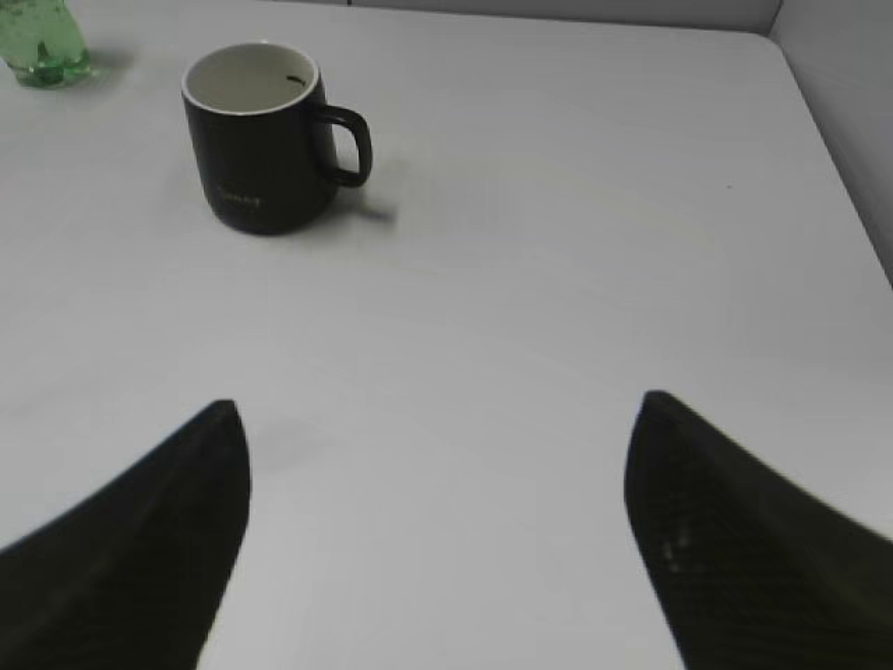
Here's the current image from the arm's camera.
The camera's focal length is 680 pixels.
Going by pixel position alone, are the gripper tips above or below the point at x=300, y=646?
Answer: In the 2D image, the gripper tips are above the point at x=300, y=646.
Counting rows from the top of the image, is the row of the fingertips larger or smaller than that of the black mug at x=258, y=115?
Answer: The row number is larger for the fingertips.
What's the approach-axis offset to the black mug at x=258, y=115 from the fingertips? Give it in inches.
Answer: That'd be 11.6 in.
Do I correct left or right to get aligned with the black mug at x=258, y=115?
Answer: Hmm, left.
